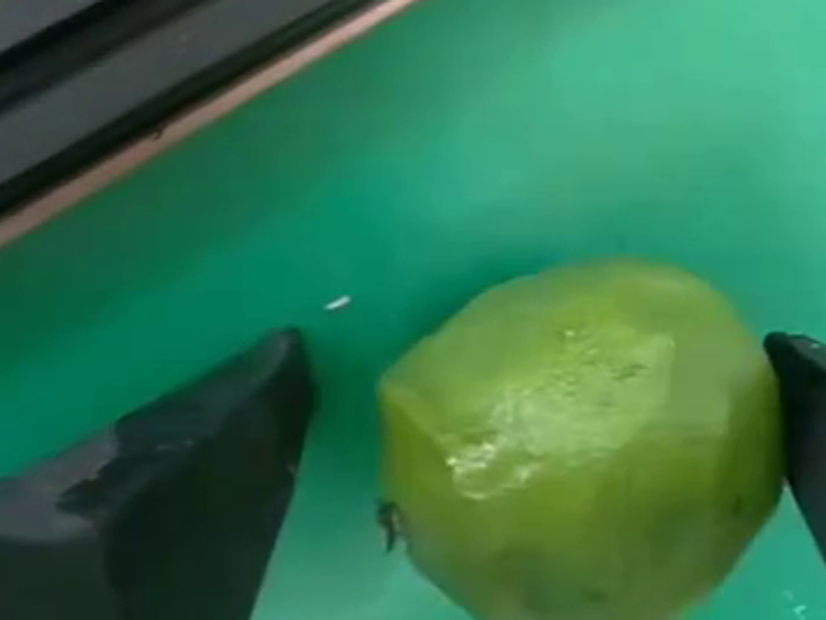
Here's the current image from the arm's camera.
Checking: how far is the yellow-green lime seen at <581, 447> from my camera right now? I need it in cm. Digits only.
8.3
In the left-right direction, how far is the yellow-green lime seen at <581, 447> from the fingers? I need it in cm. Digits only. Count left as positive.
-0.2
